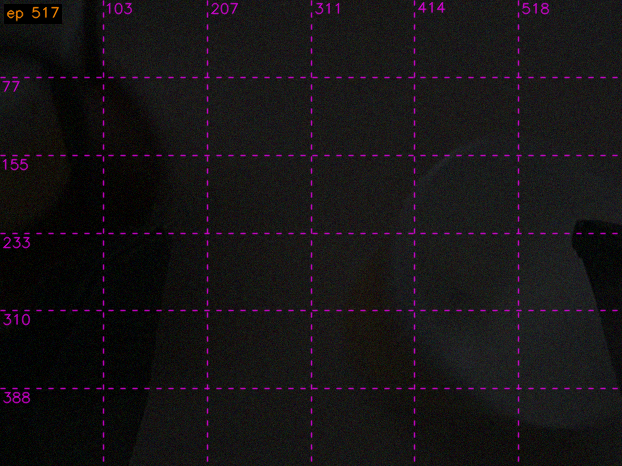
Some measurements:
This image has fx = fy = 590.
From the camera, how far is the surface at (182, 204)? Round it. 21 cm
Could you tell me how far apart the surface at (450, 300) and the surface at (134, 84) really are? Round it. 14 cm
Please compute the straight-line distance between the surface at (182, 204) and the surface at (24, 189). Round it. 6 cm
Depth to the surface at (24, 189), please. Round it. 16 cm
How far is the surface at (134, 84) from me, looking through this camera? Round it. 22 cm
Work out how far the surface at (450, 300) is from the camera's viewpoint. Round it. 21 cm
